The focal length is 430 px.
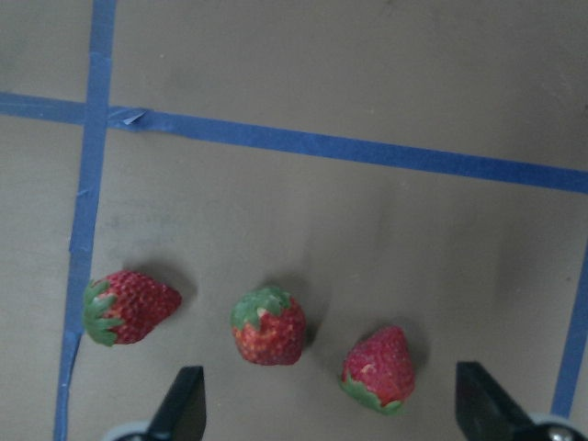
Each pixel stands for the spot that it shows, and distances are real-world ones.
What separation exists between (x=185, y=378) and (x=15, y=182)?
0.127 metres

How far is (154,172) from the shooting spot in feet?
0.633

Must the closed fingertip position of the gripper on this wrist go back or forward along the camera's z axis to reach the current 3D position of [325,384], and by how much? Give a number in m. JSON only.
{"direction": "forward", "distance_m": 0.045}

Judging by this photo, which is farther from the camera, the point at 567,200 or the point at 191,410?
the point at 567,200

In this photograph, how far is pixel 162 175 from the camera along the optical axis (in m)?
0.193

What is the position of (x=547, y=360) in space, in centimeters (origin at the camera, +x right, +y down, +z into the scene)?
(12.1, 6.7, 20.4)

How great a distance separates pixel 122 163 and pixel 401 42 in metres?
0.135

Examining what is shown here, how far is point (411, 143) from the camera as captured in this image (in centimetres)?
19.2

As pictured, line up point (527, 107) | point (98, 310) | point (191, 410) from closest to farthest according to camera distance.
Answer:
point (191, 410) < point (98, 310) < point (527, 107)

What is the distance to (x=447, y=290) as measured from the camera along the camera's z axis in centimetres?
20.0

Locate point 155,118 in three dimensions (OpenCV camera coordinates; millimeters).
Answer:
(-62, -46, 190)

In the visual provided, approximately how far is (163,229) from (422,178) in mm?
120

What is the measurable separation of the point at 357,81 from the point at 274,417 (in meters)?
0.162

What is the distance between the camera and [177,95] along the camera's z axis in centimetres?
18.9

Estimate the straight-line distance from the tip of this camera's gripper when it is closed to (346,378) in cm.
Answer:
2.6

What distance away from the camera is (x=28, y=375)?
8.00 inches

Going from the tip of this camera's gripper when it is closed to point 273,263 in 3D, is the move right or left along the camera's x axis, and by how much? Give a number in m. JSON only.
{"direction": "left", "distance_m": 0.022}

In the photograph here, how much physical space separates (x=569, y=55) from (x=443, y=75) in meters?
0.056

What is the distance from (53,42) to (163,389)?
0.543 feet

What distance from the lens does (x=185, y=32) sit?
0.186m

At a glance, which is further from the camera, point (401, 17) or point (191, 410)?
point (401, 17)

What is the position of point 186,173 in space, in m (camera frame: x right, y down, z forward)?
(-0.049, -0.022, 0.193)

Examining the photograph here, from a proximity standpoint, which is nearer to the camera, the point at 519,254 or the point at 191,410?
the point at 191,410

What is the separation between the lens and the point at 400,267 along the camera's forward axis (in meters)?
0.199

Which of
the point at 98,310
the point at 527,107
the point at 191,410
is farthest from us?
the point at 527,107

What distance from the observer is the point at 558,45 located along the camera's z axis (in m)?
0.187

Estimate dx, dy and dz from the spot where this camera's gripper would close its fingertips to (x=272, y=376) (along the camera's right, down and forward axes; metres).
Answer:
(-0.023, 0.016, 0.044)
